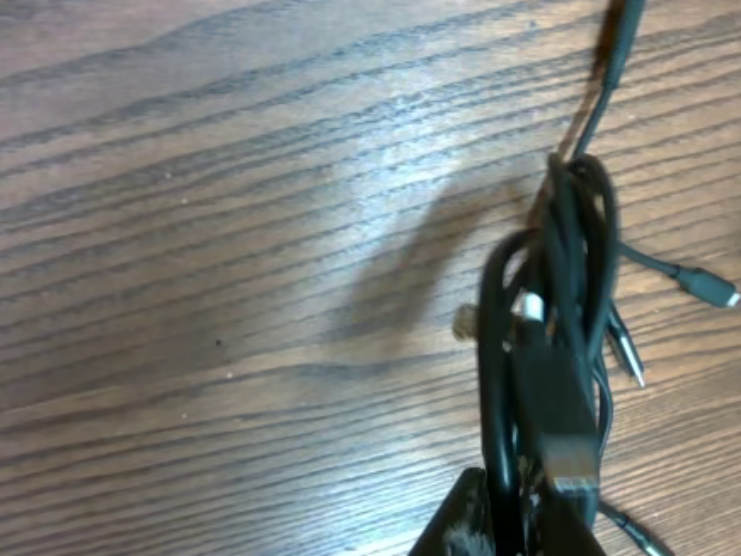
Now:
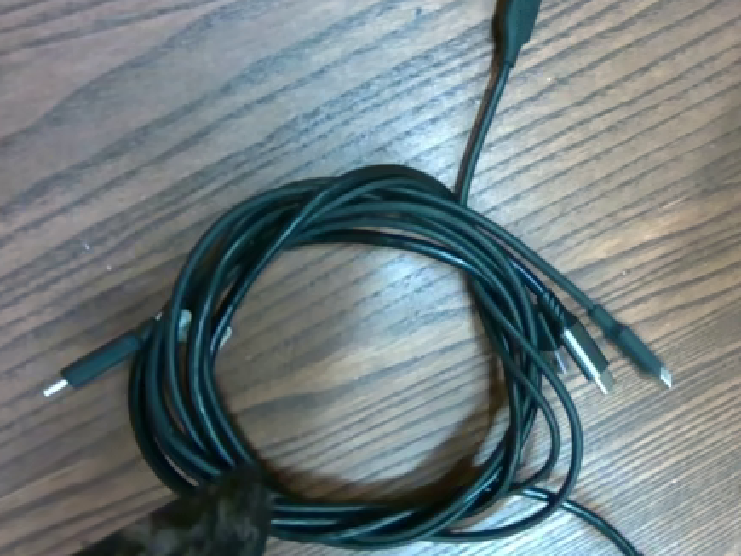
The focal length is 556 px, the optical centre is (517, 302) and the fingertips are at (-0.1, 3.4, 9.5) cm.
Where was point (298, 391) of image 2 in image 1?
[338, 360]
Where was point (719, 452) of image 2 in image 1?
[700, 495]
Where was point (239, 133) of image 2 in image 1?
[340, 99]
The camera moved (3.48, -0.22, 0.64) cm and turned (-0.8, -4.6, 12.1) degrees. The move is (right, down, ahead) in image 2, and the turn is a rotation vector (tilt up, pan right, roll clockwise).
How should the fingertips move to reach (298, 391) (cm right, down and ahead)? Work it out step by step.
Match in image 1: (338, 360)
Lens distortion: small
With the camera's turn undone = (338, 360) rotated by (0.8, 4.6, -12.1) degrees = (401, 382)
Disparity in x = 401 - 298 = 103 px
Pixels from centre = 401 - 517 = -116 px
Depth = (focal length * move right - pixels from centre * move ahead) / disparity = (556 * 3.48 - (-116) * 0.64) / 103 = (1934.88 - (-74.24)) / 103 = 2009.12 / 103 = 19.5 cm
Right of the camera = (x - centre x) * depth / focal length = (298 - 517) * 19.5 / 556 = -7.7 cm
Down from the camera = (y - centre y) * depth / focal length = (391 - 302) * 19.5 / 556 = 3.1 cm
From the fingertips = (right, down, depth) - fingertips = (-7.7, 3.1, 19.5) - (-0.1, 3.4, 9.5) = (-7.6, -0.3, 10.0) cm
Between the fingers? no
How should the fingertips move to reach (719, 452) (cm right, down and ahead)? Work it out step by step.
Match in image 1: (700, 495)
Lens distortion: small
With the camera's turn undone = (700, 495) rotated by (0.8, 4.6, -12.1) degrees = (787, 444)
Disparity in x = 787 - 719 = 68 px
Pixels from centre = 787 - 517 = 270 px
Depth = (focal length * move right - pixels from centre * move ahead) / disparity = (556 * 3.48 - 270 * 0.64) / 68 = (1934.88 - 172.8) / 68 = 1762.08 / 68 = 25.9 cm
Right of the camera = (x - centre x) * depth / focal length = (719 - 517) * 25.9 / 556 = 9.4 cm
Down from the camera = (y - centre y) * depth / focal length = (452 - 302) * 25.9 / 556 = 7.0 cm
From the fingertips = (right, down, depth) - fingertips = (9.4, 7.0, 25.9) - (-0.1, 3.4, 9.5) = (9.5, 3.6, 16.4) cm
Between the fingers? no
